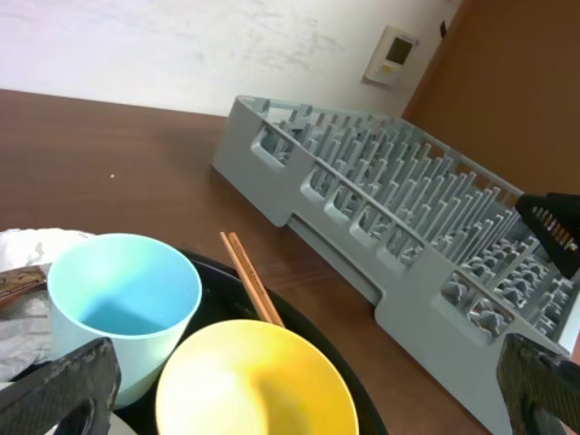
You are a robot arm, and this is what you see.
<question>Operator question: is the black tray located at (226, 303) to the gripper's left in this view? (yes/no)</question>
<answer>yes</answer>
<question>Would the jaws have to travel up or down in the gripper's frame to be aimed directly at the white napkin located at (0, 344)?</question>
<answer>down</answer>
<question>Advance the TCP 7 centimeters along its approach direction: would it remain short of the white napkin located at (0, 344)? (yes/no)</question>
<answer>yes</answer>
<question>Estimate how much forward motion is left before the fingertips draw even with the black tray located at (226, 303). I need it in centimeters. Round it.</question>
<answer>20</answer>
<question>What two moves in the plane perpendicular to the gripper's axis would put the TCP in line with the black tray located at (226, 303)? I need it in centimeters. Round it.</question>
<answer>left: 7, down: 15</answer>
